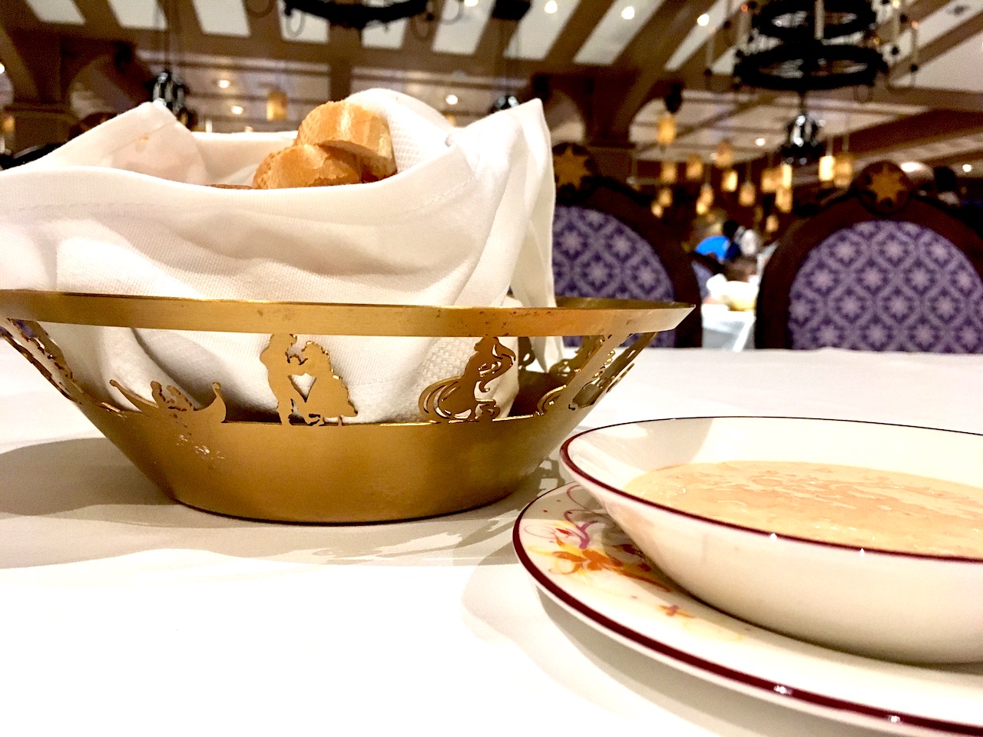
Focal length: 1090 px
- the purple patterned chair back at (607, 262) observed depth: 7.4 ft.
